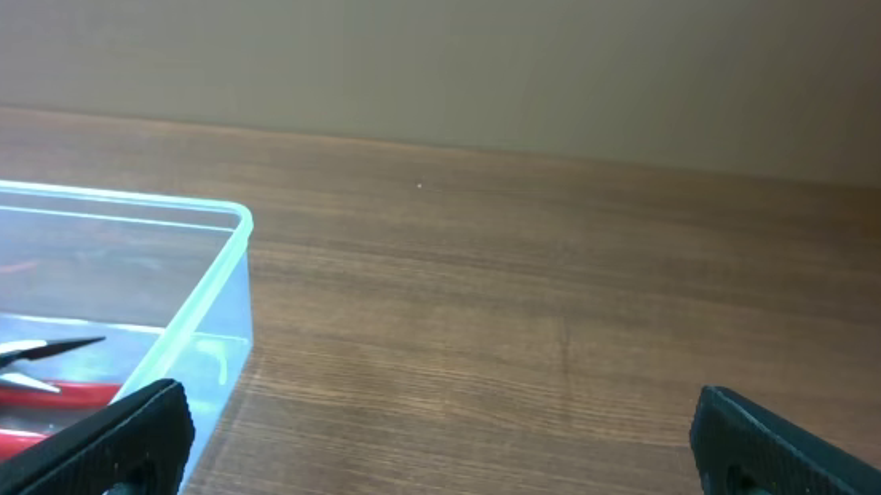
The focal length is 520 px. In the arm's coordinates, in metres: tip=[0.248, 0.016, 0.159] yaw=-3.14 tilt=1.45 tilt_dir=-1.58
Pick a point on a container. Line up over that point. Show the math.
Container: at (67, 262)
Where the gripper would land: below the picture
Offset right in the picture: about -0.227 m
Offset up in the picture: about 0.195 m
Picture right, in the arm's axes = (cos(yaw), sin(yaw)) = (cos(-3.14), sin(-3.14)) = (-1.000, -0.002)
Picture up, in the arm's axes = (-sin(yaw), cos(yaw)) = (0.002, -1.000)
Move = offset right * picture right + offset up * picture up = -0.227 * (-1.000, -0.002) + 0.195 * (0.002, -1.000) = (0.227, -0.195) m
Target = tip + move = (0.248, 0.016) + (0.227, -0.195) = (0.475, -0.179) m
Distance to move = sqrt(0.227^2 + (-0.195)^2) = 0.299 m
Lined up before the move (within 0.02 m)? 0.299 >= 0.02, so no
